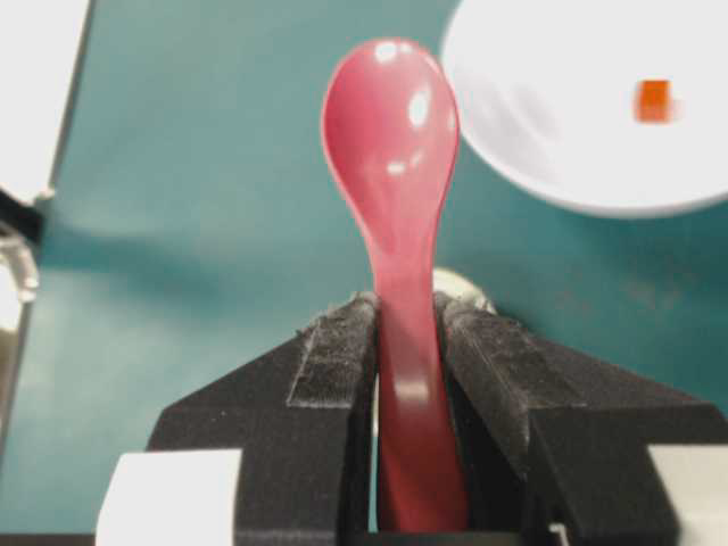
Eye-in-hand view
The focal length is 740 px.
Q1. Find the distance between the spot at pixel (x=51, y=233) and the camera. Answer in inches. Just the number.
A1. 16.5

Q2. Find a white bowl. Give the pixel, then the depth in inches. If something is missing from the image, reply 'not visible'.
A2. (x=536, y=148), 13.1 in

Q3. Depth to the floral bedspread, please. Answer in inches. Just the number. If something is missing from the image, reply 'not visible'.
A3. not visible

